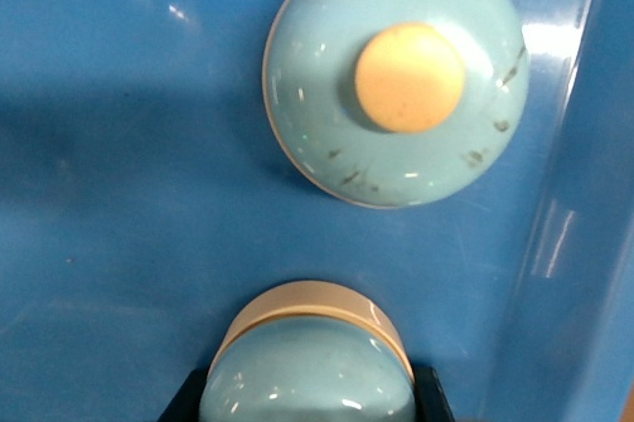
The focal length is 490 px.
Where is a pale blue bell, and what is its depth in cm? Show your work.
Pixel: (305, 392)
Opposite edges: (202, 396), (414, 396)
Size in pixels = 414 - 202 = 212 px
Real size: about 5.4 cm
Distance from the camera = focal length * real size / size in pixels = 490 * 5.4 / 212 = 12.5 cm
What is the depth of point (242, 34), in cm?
12.7
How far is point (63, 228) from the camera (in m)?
0.141
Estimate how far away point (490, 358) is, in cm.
15.2
